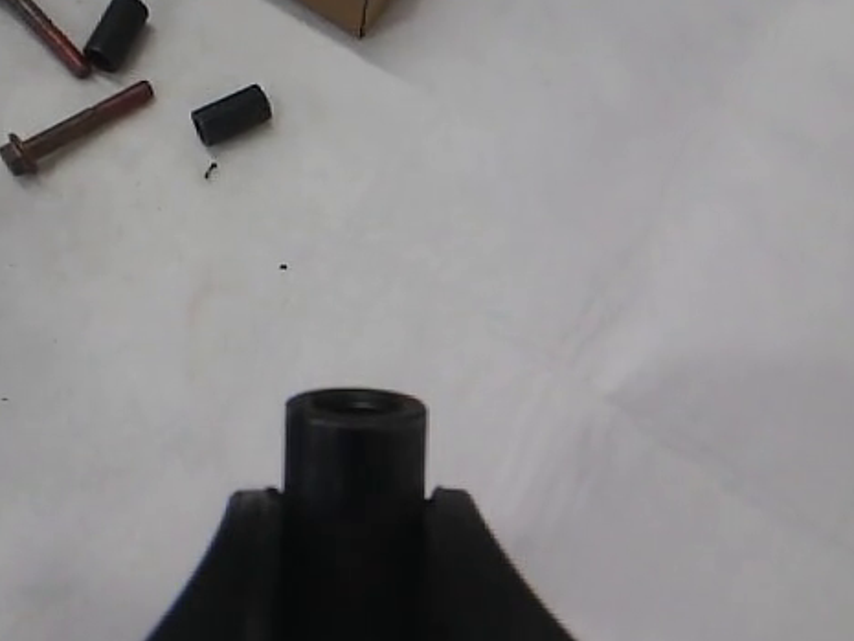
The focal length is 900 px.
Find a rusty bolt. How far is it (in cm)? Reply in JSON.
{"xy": [19, 153], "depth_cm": 38.9}
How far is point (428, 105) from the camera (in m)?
0.427
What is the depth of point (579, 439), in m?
0.390
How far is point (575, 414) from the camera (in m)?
0.393
